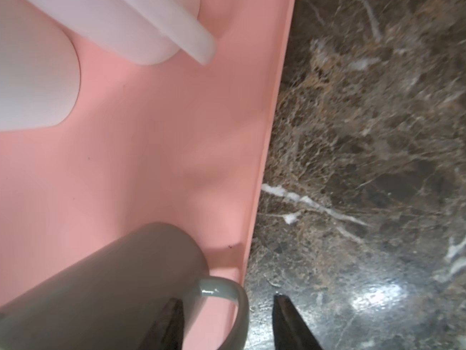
What left/right and up/down correction puts the pink tray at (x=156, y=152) dead ahead of the jaws?
left by 52 mm / up by 19 mm
How much more must the gripper move forward for its fingers to be level with the pink tray?
108 mm
what is distance of the mug at (x=63, y=337) to the camera
85 mm
If the gripper were to line up with the mug at (x=63, y=337), would it shift left or right?
left
